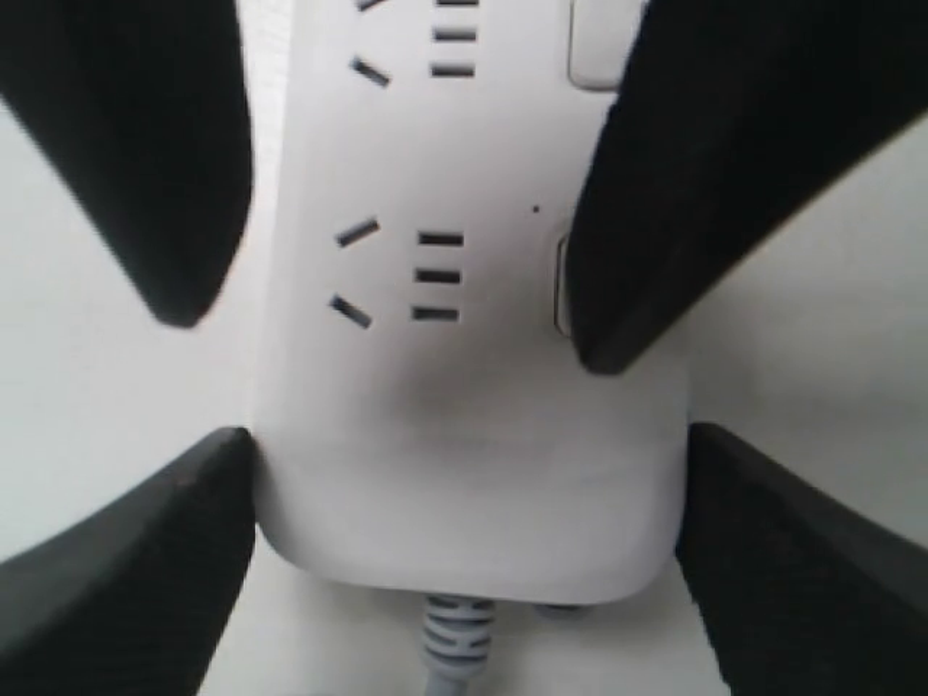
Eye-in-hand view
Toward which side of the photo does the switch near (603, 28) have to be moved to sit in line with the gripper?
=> left
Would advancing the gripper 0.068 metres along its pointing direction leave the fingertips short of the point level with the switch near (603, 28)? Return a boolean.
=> false
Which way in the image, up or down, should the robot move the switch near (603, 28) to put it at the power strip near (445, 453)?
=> down
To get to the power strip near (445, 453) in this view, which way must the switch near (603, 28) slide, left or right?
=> left
